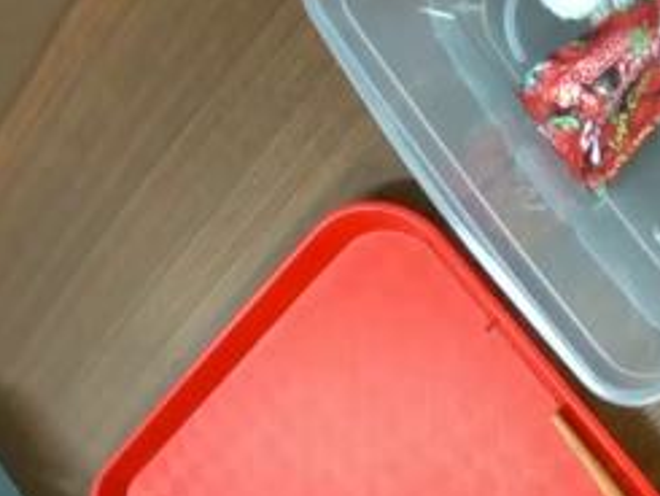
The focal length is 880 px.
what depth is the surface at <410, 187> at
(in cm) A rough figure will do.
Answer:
40 cm
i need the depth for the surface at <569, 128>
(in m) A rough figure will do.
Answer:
0.34 m
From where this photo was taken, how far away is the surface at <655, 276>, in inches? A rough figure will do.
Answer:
13 in
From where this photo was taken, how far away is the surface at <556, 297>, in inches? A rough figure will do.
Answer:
10 in
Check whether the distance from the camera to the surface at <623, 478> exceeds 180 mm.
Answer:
yes
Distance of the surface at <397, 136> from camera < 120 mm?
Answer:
no
